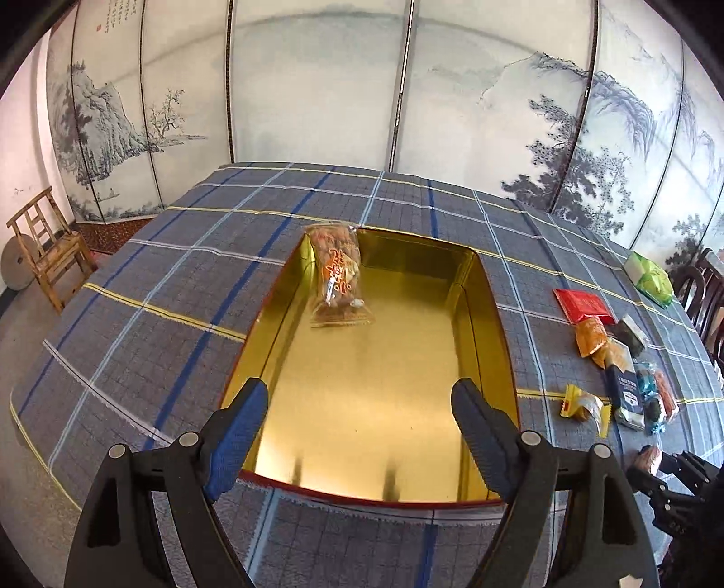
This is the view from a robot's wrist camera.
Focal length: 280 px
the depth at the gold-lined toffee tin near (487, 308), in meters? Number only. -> 0.227
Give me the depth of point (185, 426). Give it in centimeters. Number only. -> 16.4
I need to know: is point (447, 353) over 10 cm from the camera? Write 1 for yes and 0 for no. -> 1
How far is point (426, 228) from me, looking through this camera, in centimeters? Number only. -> 39.4
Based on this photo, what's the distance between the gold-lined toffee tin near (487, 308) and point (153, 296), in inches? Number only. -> 13.6
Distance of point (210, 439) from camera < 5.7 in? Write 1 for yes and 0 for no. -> 1
